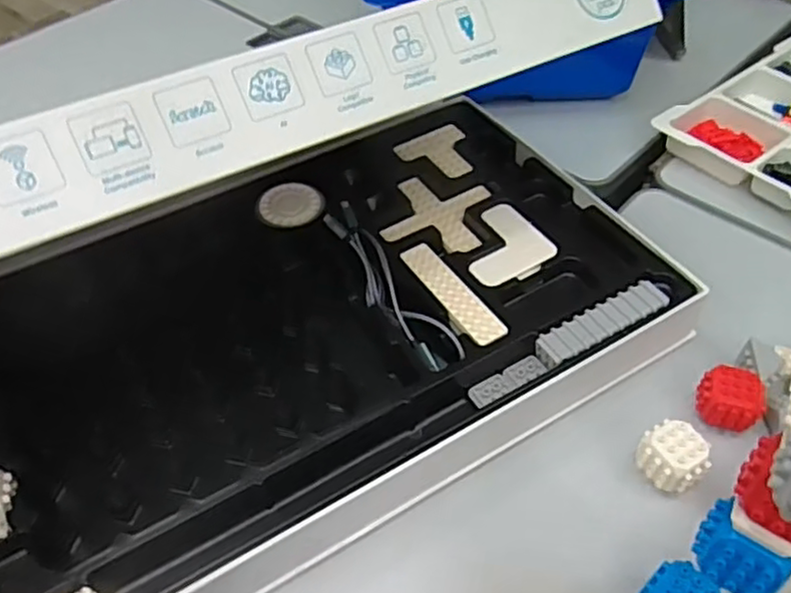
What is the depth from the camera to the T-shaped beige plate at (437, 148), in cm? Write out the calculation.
Edge pixels: (402, 160), (464, 134)
Actual size across the line of sight ~ 5.8 cm
Size in pixels = sqrt((464 - 402)**2 + (160 - 134)**2) = 67 px
Focal length ~ 660 px
Distance = focal length * actual size / size in pixels = 660 * 5.8 / 67 = 57.1 cm
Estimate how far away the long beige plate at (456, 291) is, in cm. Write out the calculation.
Edge pixels: (406, 250), (494, 341)
Actual size across the line of sight ~ 9.1 cm
Size in pixels = sqrt((494 - 406)**2 + (341 - 250)**2) = 127 px
Distance = focal length * actual size / size in pixels = 660 * 9.1 / 127 = 47.3 cm
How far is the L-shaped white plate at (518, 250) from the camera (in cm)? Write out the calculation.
Edge pixels: (480, 216), (539, 269)
Actual size across the line of sight ~ 6.0 cm
Size in pixels = sqrt((539 - 480)**2 + (269 - 216)**2) = 79 px
Distance = focal length * actual size / size in pixels = 660 * 6.0 / 79 = 50.1 cm
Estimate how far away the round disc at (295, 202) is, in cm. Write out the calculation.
Edge pixels: (256, 212), (325, 198)
Actual size across the line of sight ~ 5.7 cm
Size in pixels = sqrt((325 - 256)**2 + (212 - 198)**2) = 70 px
Distance = focal length * actual size / size in pixels = 660 * 5.7 / 70 = 53.7 cm
